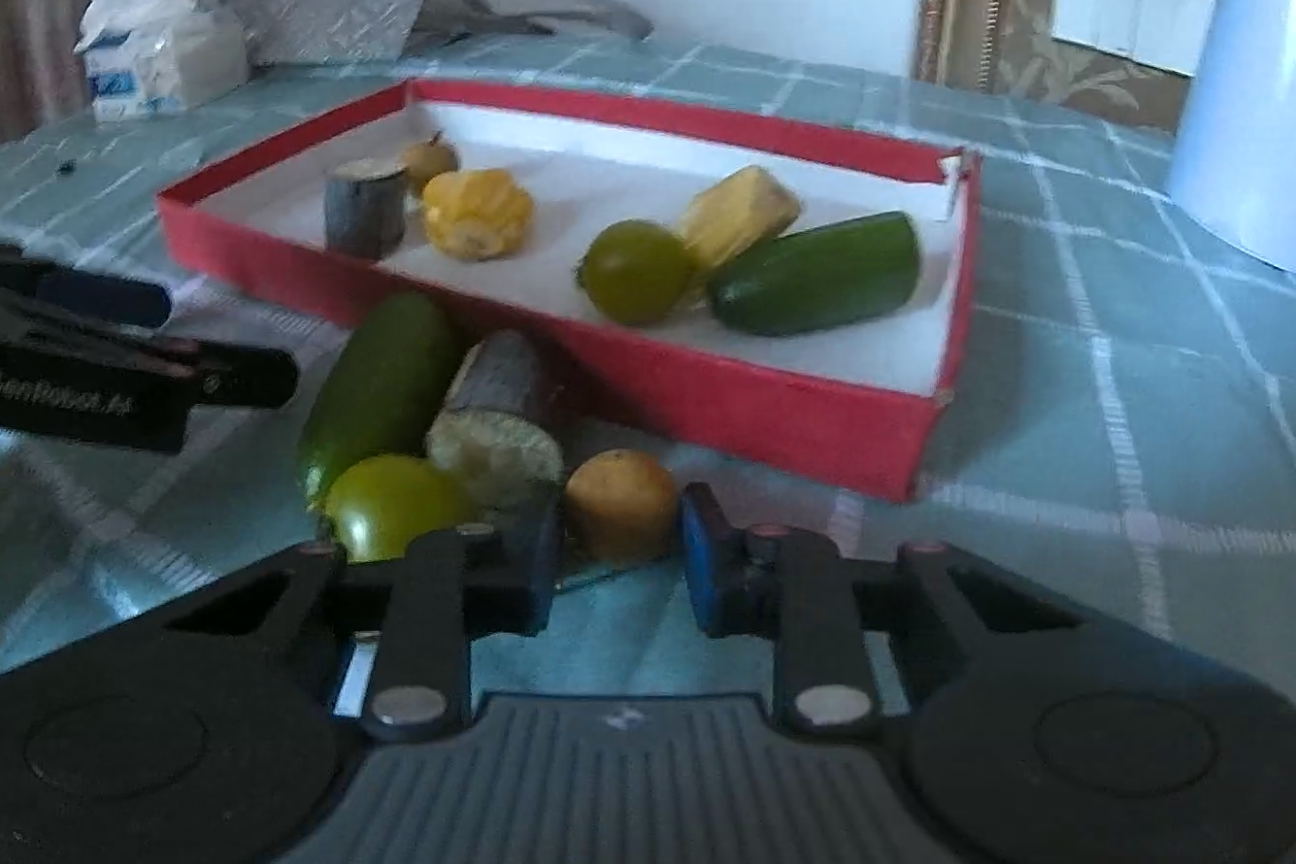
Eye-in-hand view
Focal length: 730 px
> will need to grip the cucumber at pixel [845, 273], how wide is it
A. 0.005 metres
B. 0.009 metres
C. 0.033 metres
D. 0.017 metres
C
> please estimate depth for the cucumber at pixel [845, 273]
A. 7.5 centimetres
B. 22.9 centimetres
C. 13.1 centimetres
B
